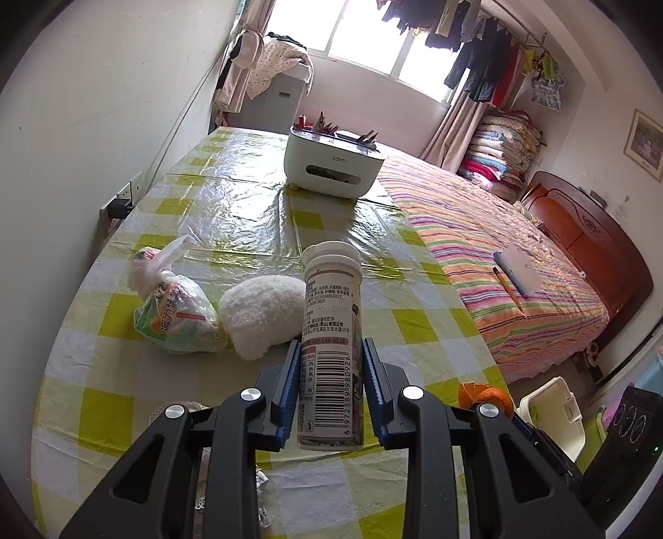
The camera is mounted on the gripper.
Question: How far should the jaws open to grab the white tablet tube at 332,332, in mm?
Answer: Close to 27 mm.

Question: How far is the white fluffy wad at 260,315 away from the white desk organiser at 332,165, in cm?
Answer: Roughly 36.3 cm in a straight line.

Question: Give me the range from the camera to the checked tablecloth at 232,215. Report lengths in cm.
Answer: That's 37.1 cm.

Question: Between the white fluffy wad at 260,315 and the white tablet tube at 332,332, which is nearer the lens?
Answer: That would be the white tablet tube.

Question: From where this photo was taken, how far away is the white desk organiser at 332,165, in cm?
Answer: Roughly 45.6 cm from the viewpoint.

